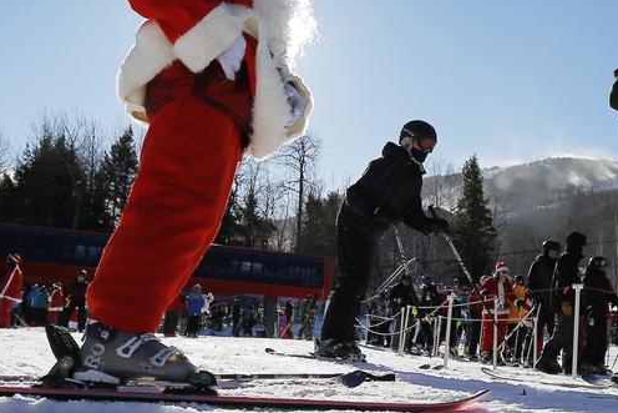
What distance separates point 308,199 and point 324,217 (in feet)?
12.3

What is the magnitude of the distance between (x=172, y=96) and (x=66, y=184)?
152 feet

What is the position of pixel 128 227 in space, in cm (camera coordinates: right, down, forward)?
(-55, 6, 216)

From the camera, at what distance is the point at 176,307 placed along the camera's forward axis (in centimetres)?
2547

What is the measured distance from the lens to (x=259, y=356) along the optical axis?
4922 millimetres

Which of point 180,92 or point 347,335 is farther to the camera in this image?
point 347,335

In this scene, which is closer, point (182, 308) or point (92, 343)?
point (92, 343)

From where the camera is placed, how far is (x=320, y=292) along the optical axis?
117 feet

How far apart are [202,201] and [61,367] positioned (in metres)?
0.62

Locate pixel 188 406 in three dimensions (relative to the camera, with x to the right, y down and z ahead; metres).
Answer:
(-0.29, 0.48, 1.76)

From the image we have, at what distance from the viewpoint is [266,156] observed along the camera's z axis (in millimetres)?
2515

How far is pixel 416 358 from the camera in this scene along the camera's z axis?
24.7ft

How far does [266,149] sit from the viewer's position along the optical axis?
249cm

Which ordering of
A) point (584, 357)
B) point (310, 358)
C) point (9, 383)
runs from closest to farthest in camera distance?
1. point (9, 383)
2. point (310, 358)
3. point (584, 357)

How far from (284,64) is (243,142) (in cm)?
33

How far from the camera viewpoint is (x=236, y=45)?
233 centimetres

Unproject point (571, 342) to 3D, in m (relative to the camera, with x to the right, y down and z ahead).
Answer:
(2.73, 1.41, 7.32)

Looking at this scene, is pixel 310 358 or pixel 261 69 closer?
pixel 261 69

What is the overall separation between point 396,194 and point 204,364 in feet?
7.84

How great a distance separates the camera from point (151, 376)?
83.4 inches

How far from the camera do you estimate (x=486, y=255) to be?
50.2 m

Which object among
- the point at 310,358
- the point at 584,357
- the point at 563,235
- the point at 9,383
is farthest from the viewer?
the point at 563,235

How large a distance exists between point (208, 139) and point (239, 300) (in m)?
32.5
